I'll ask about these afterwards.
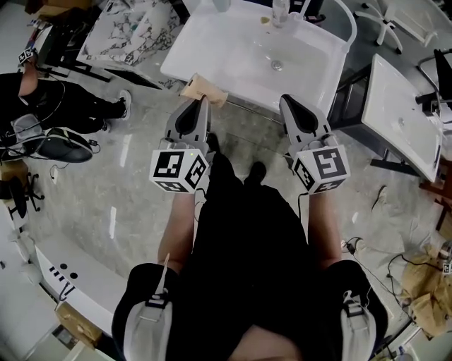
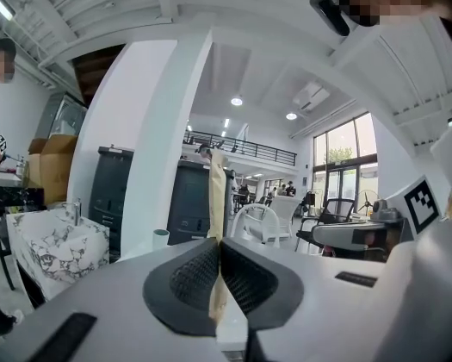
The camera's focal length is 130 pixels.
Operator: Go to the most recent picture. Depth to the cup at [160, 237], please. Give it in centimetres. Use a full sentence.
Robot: Relative to the camera, the cup at [160, 237] sits at a depth of 54 centimeters.
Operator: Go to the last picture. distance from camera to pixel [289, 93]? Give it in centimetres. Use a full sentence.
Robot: Measured from the camera, pixel [289, 93] is 490 centimeters away.
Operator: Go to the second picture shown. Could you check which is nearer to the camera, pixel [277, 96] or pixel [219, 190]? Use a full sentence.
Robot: For pixel [277, 96] versus pixel [219, 190], closer to the camera is pixel [219, 190].
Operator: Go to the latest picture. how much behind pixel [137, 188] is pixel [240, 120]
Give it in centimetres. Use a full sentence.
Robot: The depth of pixel [240, 120] exceeds that of pixel [137, 188] by 573 centimeters.
